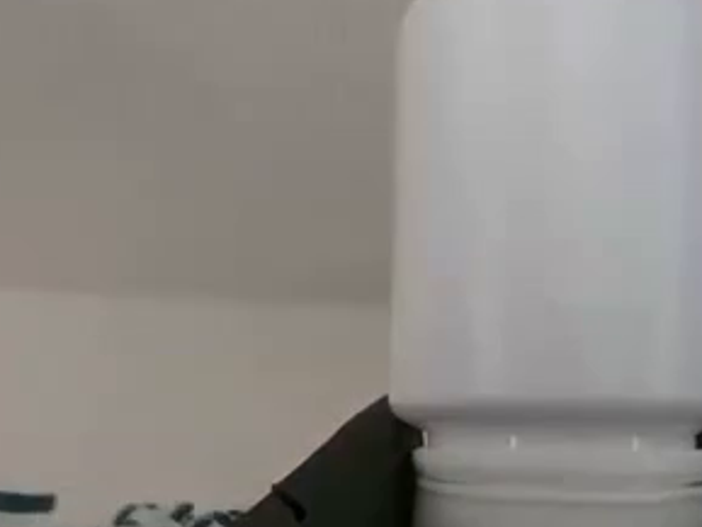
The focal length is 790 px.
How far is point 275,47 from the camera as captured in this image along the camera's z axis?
196 mm

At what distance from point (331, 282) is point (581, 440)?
0.202 m

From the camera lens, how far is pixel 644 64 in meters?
0.086

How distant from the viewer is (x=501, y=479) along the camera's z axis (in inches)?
3.11

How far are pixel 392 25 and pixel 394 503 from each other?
0.438 feet

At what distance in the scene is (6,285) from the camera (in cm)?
29.6

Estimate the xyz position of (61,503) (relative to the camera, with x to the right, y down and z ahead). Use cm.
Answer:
(-9.1, 7.7, 26.6)

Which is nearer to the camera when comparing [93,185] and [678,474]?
[678,474]

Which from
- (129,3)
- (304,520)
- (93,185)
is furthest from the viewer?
(93,185)

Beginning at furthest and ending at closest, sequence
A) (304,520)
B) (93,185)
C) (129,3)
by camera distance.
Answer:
1. (93,185)
2. (129,3)
3. (304,520)

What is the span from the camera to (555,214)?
0.272 ft

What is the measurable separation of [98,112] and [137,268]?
0.073 metres

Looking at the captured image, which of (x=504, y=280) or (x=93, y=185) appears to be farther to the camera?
(x=93, y=185)

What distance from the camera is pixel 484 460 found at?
80mm

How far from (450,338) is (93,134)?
0.169m

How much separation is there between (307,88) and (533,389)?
0.142 m

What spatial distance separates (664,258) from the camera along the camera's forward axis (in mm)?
81

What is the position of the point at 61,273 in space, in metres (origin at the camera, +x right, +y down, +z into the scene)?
(-0.097, 0.004, 0.287)

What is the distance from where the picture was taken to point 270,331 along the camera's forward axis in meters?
0.291

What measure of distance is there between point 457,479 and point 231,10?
139 millimetres

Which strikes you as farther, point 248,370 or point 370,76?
point 248,370

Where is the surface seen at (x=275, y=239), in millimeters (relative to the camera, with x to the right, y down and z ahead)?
(-23, -8, 261)

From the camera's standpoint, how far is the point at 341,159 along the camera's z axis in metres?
0.225
